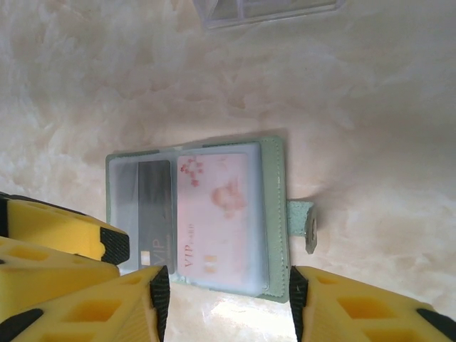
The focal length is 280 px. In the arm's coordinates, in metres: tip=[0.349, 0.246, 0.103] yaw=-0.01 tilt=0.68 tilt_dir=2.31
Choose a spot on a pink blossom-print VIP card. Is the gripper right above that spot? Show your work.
Pink blossom-print VIP card: pixel (217, 209)
Where the gripper would land: (299, 234)
Offset right in the picture ≈ -0.055 m
Offset up in the picture ≈ 0.013 m
Picture right, in the arm's axes = (cos(yaw), sin(yaw)) = (cos(-0.01), sin(-0.01)) = (1.000, -0.010)
Picture up, in the arm's axes = (-sin(yaw), cos(yaw)) = (0.010, 1.000)
Move = offset right * picture right + offset up * picture up = -0.055 * (1.000, -0.010) + 0.013 * (0.010, 1.000) = (-0.055, 0.014) m
New position = tip + move = (0.349, 0.246) + (-0.055, 0.014) = (0.294, 0.260) m
Length of the move = sqrt((-0.055)^2 + 0.014^2) = 0.057 m
Lined up (within 0.02 m)? 0.057 >= 0.02, so no
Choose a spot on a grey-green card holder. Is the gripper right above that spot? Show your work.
Grey-green card holder: pixel (274, 214)
Where the gripper would land: (299, 234)
Offset right in the picture ≈ -0.016 m
Offset up in the picture ≈ 0.012 m
Picture right, in the arm's axes = (cos(yaw), sin(yaw)) = (cos(-0.01), sin(-0.01)) = (1.000, -0.010)
Picture up, in the arm's axes = (-sin(yaw), cos(yaw)) = (0.010, 1.000)
Move = offset right * picture right + offset up * picture up = -0.016 * (1.000, -0.010) + 0.012 * (0.010, 1.000) = (-0.016, 0.012) m
New position = tip + move = (0.349, 0.246) + (-0.016, 0.012) = (0.333, 0.258) m
Length of the move = sqrt((-0.016)^2 + 0.012^2) = 0.02000 m
Lined up (within 0.02 m)? 0.02000 >= 0.02, so no
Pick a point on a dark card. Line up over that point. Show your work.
Dark card: pixel (154, 209)
Where the gripper would land: (299, 234)
Offset right in the picture ≈ -0.111 m
Offset up in the picture ≈ 0.011 m
Picture right, in the arm's axes = (cos(yaw), sin(yaw)) = (cos(-0.01), sin(-0.01)) = (1.000, -0.010)
Picture up, in the arm's axes = (-sin(yaw), cos(yaw)) = (0.010, 1.000)
Move = offset right * picture right + offset up * picture up = -0.111 * (1.000, -0.010) + 0.011 * (0.010, 1.000) = (-0.111, 0.012) m
New position = tip + move = (0.349, 0.246) + (-0.111, 0.012) = (0.238, 0.258) m
Length of the move = sqrt((-0.111)^2 + 0.012^2) = 0.112 m
Lined up before moving (within 0.02 m)? 0.112 >= 0.02, so no
